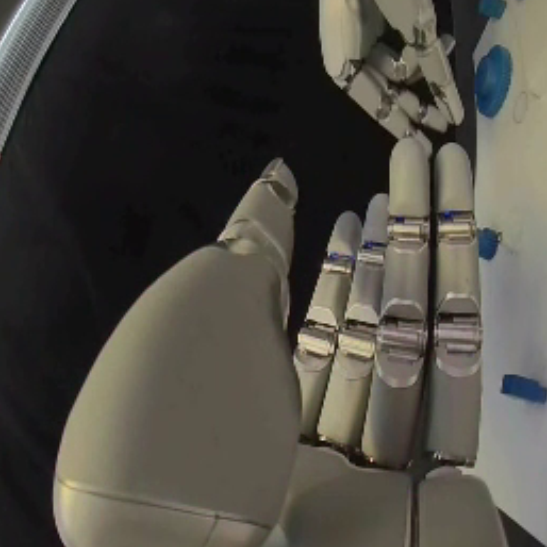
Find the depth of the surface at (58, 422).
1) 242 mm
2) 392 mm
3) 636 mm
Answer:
3) 636 mm
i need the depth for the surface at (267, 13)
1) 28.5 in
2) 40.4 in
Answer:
1) 28.5 in
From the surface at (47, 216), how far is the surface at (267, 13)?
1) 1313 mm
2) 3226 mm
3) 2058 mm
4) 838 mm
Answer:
4) 838 mm
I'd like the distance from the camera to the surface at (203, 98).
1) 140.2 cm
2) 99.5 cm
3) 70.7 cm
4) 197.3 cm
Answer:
3) 70.7 cm
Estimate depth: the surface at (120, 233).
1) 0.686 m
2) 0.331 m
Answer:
1) 0.686 m
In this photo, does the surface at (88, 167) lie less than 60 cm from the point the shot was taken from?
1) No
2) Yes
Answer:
1) No
